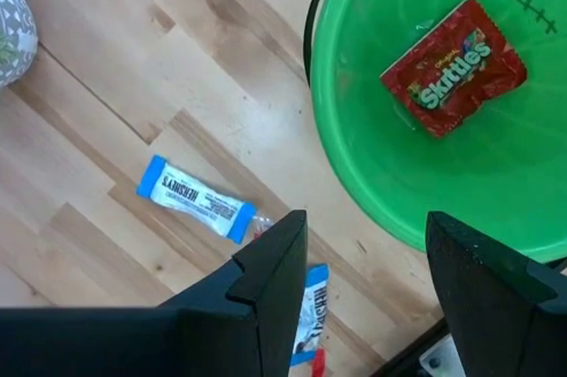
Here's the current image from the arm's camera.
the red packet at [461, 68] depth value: 26.3 cm.
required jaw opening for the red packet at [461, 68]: 8.0 cm.
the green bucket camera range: 21.0 cm.
